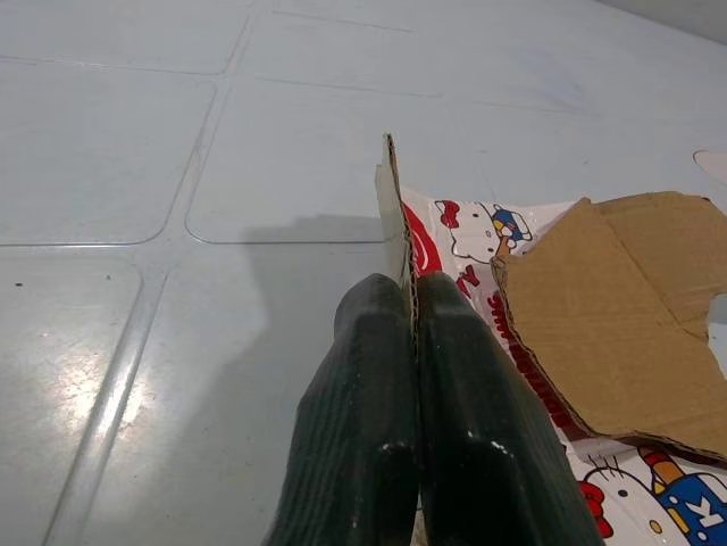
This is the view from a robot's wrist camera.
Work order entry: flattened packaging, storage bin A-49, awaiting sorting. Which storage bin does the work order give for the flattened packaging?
The work order gives storage bin A-49.
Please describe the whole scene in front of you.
I'm looking down at a pale grey surface marked with rounded tile-like panels, with light reflecting off it on the left. My two dark gripper fingers are pinching a thin upright piece of cardboard in the middle. To the right lies a white and red wrapper printed with cartoon cats, with a torn piece of brown cardboard on top.
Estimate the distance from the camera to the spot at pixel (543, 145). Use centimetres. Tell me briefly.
About 23.0 centimetres from the camera.
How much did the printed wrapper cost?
I can't tell from the photo.
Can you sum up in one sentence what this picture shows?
My dark gripper is closed around the edge of a thin piece of cardboard, above a pale tiled surface with a cartoon-printed wrapper and more brown cardboard lying to the right.
